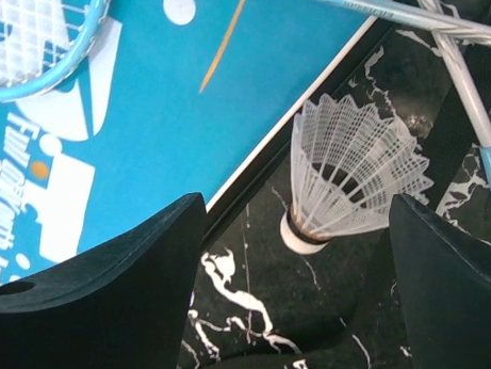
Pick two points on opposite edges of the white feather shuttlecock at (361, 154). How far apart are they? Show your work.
Real size ≈ 6.1 cm
Edges: (352, 233), (368, 104)
Size in pixels = √((368 - 352)² + (233 - 104)²) = 130 px
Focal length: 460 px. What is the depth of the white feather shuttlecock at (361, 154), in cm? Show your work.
Depth = focal length × real size / size in pixels = 460 × 6.1 / 130 = 21.6 cm
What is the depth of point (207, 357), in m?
0.315
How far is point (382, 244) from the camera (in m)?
0.243
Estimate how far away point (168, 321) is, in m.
0.108
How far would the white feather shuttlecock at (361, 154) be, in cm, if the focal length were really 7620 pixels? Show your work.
Depth = focal length × real size / size in pixels = 7620 × 6.1 / 130 = 357.6 cm
